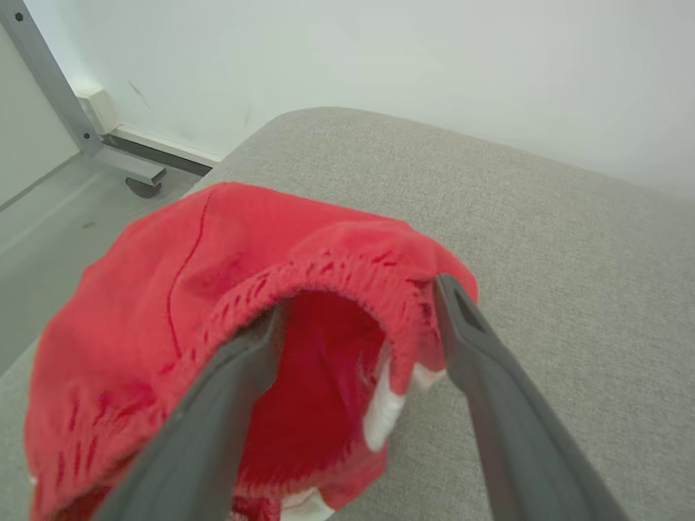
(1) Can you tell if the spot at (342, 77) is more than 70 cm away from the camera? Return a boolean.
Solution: false
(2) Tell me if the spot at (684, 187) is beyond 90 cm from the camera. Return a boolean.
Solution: false
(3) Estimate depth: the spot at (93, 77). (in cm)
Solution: 74.3 cm
